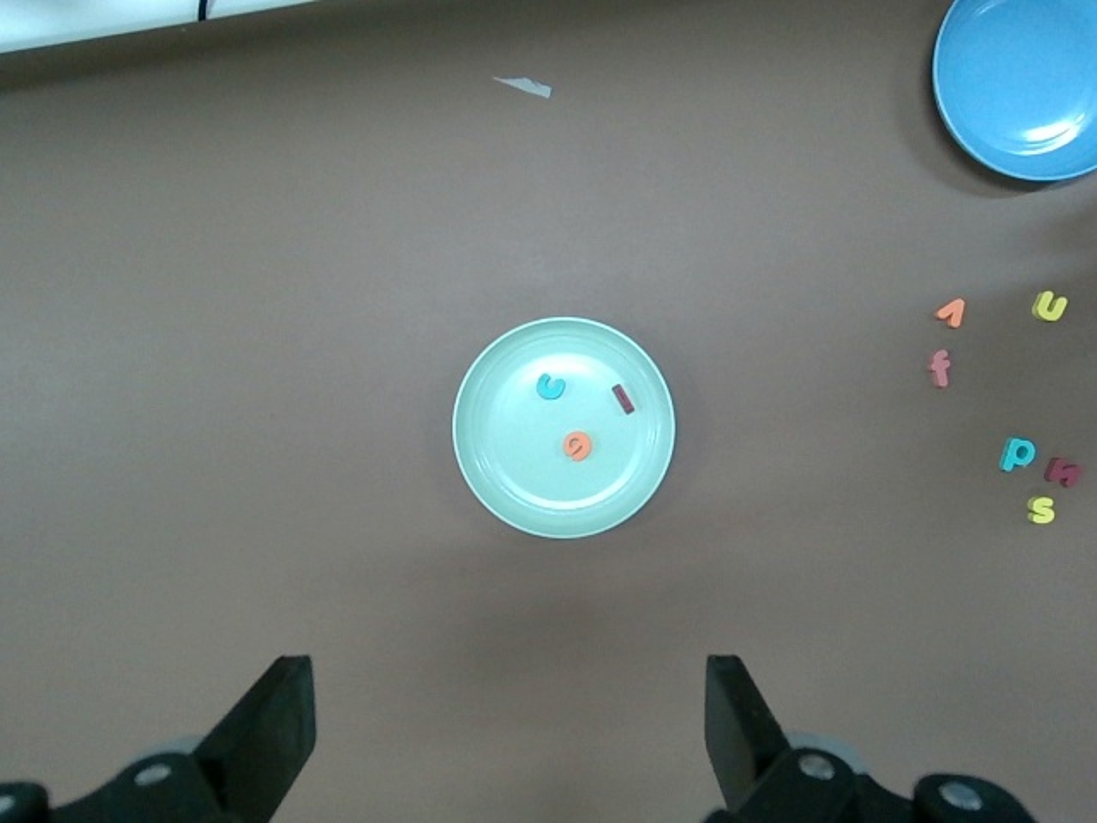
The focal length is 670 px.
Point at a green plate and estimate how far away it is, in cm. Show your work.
Pixel: (557, 381)
Edges: (453, 427), (674, 427)
Apparent size = 674 - 453 = 221 px
True size: about 19.8 cm
Distance = focal length * true size / apparent size = 670 * 19.8 / 221 = 60.0 cm
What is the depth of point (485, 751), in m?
0.63
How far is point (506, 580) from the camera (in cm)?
62.4
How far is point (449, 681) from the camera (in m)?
0.63
